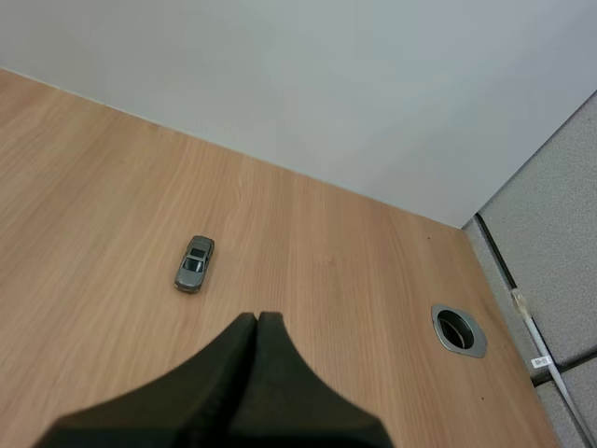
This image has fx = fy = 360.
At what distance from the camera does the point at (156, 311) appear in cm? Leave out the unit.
33.3
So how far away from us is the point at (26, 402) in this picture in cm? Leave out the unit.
25.1
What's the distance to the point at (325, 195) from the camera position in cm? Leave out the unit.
57.0
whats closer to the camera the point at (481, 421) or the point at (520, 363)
point at (481, 421)
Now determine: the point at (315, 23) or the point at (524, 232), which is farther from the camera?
point at (524, 232)
